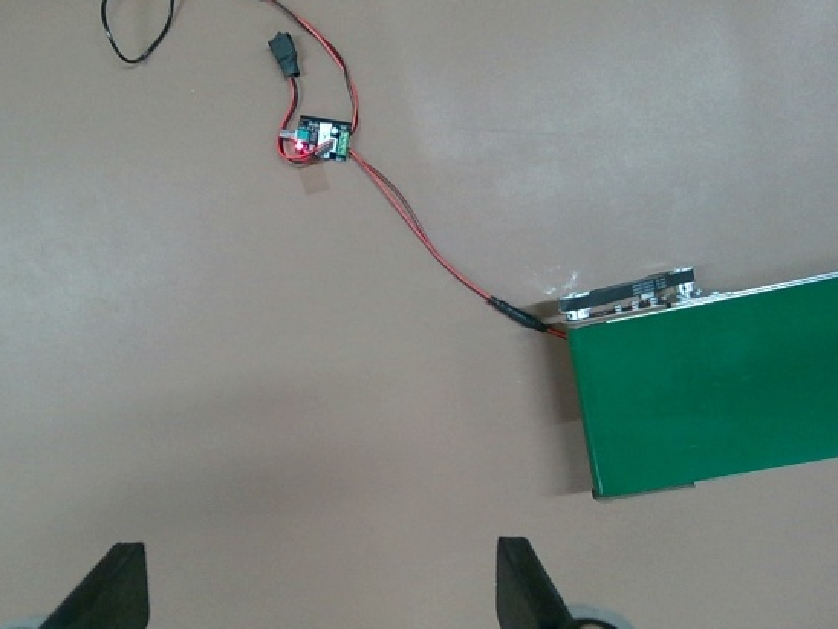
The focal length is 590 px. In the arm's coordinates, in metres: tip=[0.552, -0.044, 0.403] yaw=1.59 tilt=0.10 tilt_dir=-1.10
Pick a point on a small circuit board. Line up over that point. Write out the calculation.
Small circuit board: pixel (321, 141)
Spot straight below the gripper: (391, 337)
Offset right in the picture ≈ -0.060 m
Offset up in the picture ≈ 0.183 m
Picture right, in the arm's axes = (cos(yaw), sin(yaw)) = (cos(1.59), sin(1.59)) = (-0.019, 1.000)
Picture up, in the arm's axes = (-sin(yaw), cos(yaw)) = (-1.000, -0.019)
Move = offset right × picture right + offset up × picture up = -0.060 × (-0.019, 1.000) + 0.183 × (-1.000, -0.019) = (-0.182, -0.063) m
New position = tip + move = (0.552, -0.044) + (-0.182, -0.063) = (0.370, -0.107) m
Distance to move = √((-0.182)² + (-0.063)²) = 0.193 m
Lined up before moving (within 0.02 m)? 0.193 ≥ 0.02, so no
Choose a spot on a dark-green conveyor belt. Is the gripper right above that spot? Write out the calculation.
Dark-green conveyor belt: pixel (710, 400)
Spot straight below the gripper: (391, 337)
Offset right in the picture ≈ 0.264 m
Offset up in the picture ≈ -0.043 m
Picture right, in the arm's axes = (cos(yaw), sin(yaw)) = (cos(1.59), sin(1.59)) = (-0.019, 1.000)
Picture up, in the arm's axes = (-sin(yaw), cos(yaw)) = (-1.000, -0.019)
Move = offset right × picture right + offset up × picture up = 0.264 × (-0.019, 1.000) + (-0.043) × (-1.000, -0.019) = (0.038, 0.265) m
New position = tip + move = (0.552, -0.044) + (0.038, 0.265) = (0.590, 0.221) m
Distance to move = √(0.038² + 0.265²) = 0.268 m
Lined up (within 0.02 m)? 0.268 ≥ 0.02, so no
